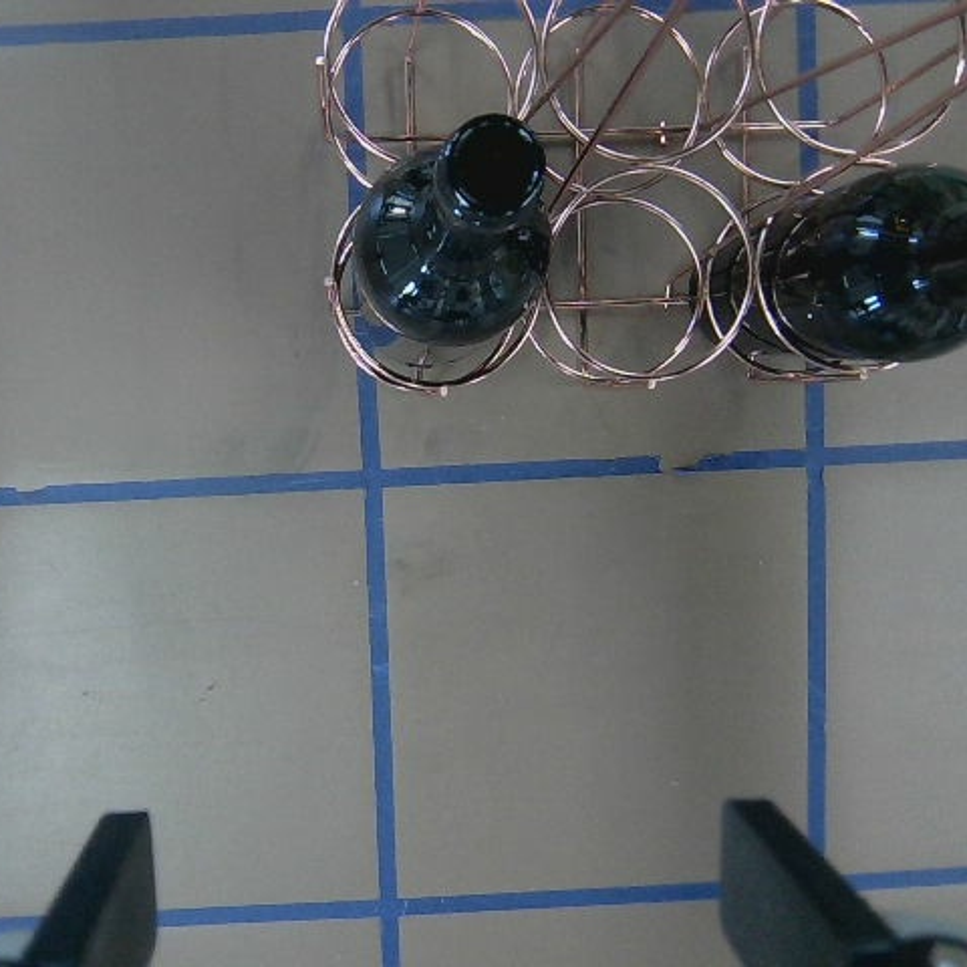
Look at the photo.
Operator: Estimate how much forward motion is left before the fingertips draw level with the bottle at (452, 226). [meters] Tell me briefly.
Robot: The bottle at (452, 226): 0.107 m.
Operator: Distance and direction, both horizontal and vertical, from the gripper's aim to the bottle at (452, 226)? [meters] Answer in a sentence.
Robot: Correction is 0.013 m to the right and 0.120 m up.
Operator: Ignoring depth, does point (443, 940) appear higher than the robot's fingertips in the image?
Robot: No.
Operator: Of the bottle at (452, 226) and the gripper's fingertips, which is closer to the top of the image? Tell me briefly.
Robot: The bottle at (452, 226) is closer to the top edge than the gripper's fingertips.
